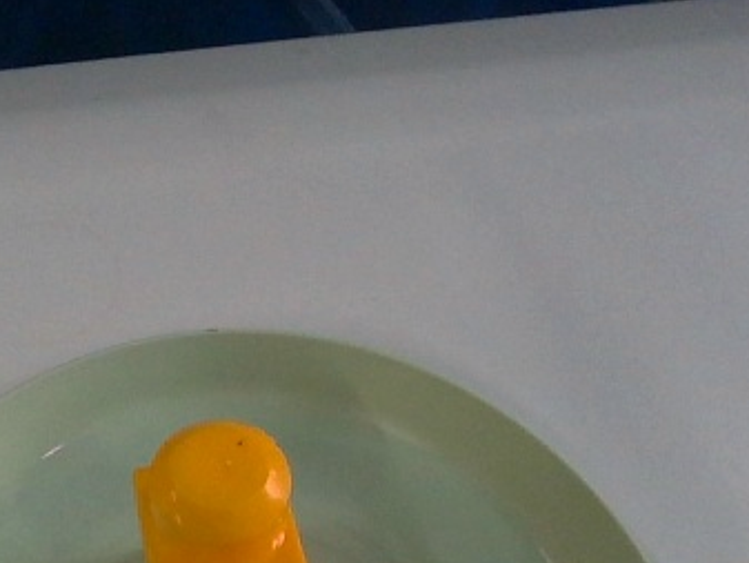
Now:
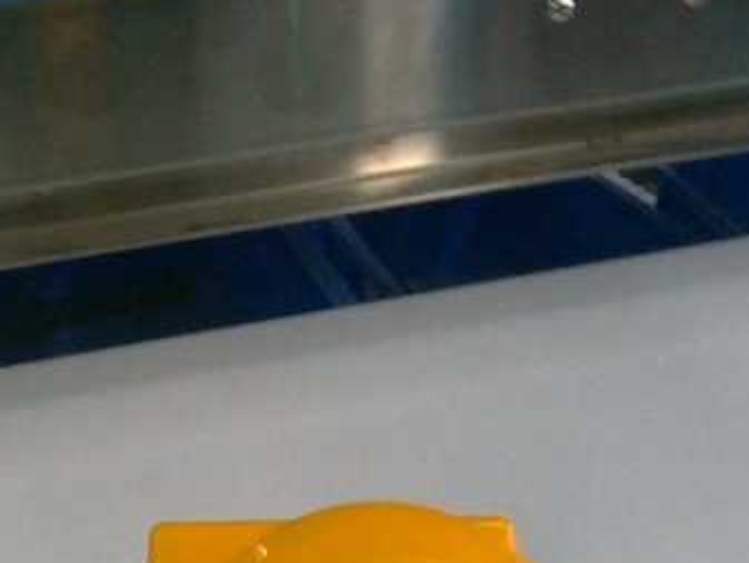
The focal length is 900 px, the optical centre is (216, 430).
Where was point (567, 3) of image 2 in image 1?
out of view
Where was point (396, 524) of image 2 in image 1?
moved
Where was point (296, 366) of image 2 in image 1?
[288, 94]
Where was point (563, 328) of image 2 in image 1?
[630, 64]
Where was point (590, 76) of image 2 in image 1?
out of view
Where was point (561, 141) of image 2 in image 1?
out of view
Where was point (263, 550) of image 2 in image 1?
moved
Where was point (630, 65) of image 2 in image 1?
out of view
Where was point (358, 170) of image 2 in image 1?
out of view
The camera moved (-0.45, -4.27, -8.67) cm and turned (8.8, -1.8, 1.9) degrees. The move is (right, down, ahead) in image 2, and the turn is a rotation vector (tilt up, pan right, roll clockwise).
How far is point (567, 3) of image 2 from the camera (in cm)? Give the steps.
Same point in image 1: out of view, so can't triangulate
Depth ≈ 34.5 cm
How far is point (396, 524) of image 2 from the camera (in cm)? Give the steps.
Same point in image 1: it moved, so can't triangulate
Depth ≈ 6.6 cm
